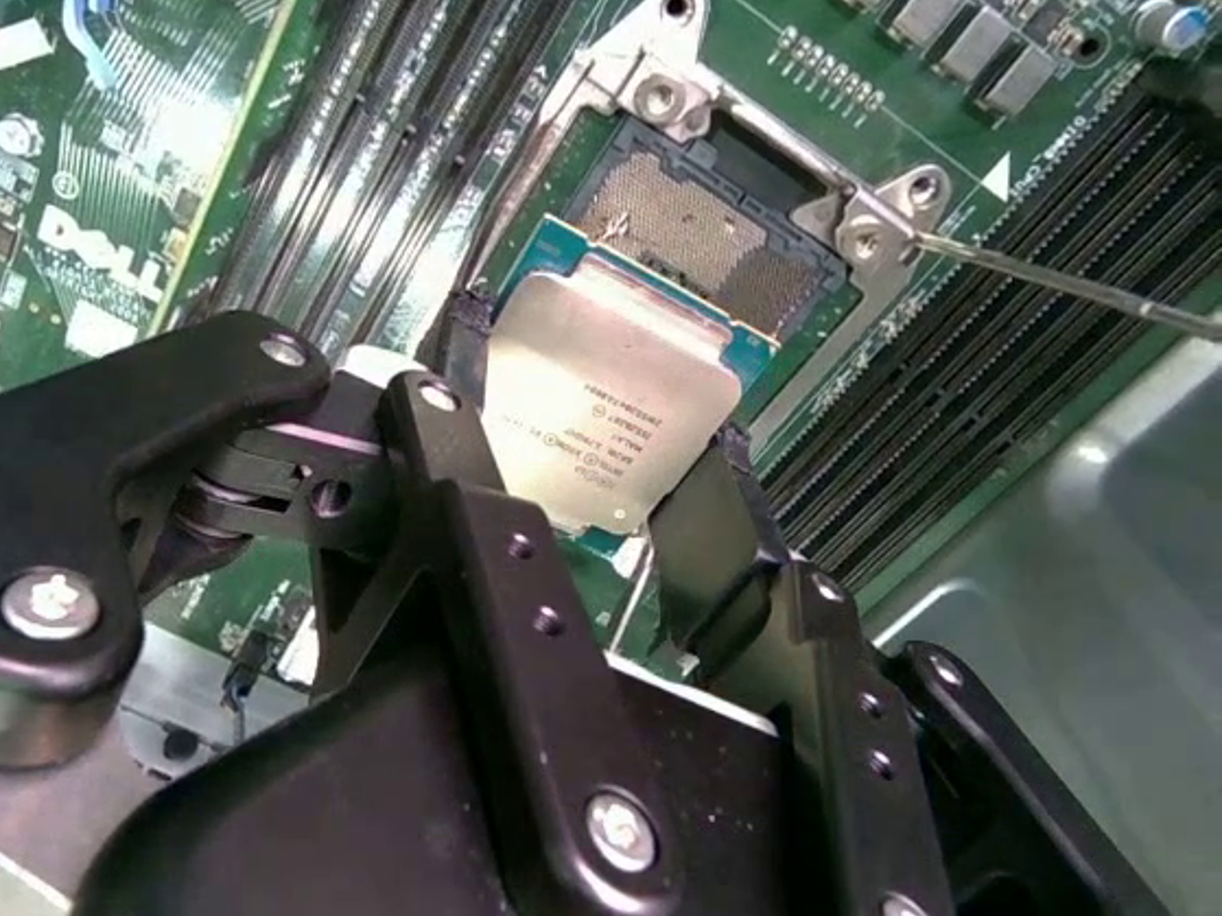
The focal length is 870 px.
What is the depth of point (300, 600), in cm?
22.1
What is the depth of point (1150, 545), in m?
0.159
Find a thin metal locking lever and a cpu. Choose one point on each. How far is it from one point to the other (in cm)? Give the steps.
Thin metal locking lever: at (1072, 289), depth ≈ 12.1 cm
Cpu: at (624, 377), depth ≈ 14.4 cm
Gap across the image ≈ 6.2 cm
Depth gap = 14.4 - 12.1 = 2.3 cm
Straight-line distance = sqrt(gap across the image^2 + depth gap^2) = sqrt(6.2^2 + 2.3^2) = 6.6 cm
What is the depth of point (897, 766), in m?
0.087
